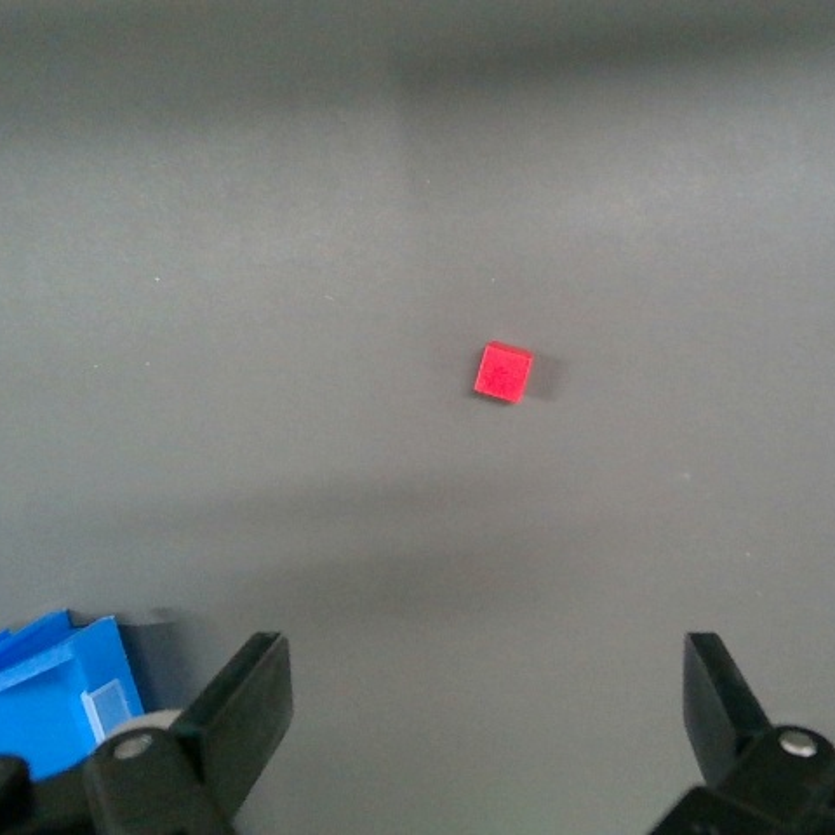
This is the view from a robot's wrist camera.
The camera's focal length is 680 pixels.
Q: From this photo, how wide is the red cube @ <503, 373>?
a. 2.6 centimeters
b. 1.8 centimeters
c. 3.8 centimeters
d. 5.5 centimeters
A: c
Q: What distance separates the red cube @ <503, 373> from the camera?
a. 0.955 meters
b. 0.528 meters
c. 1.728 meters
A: b
